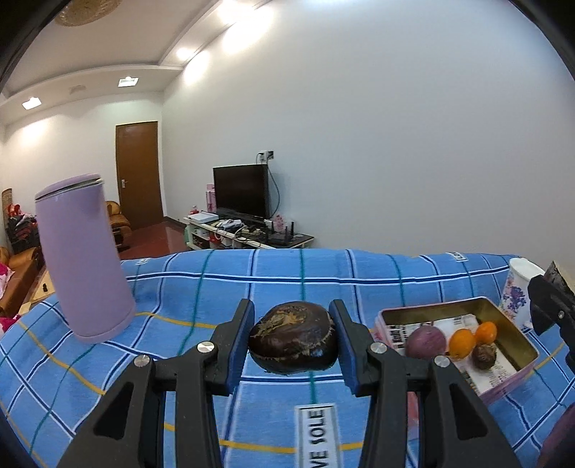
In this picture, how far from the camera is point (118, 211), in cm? 278.7 centimetres
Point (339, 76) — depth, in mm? 1122 millimetres
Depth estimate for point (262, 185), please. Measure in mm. 1703 millimetres
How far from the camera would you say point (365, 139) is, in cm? 118.0 centimetres
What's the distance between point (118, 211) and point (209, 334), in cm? 377.4 centimetres
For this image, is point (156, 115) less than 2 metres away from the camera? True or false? False
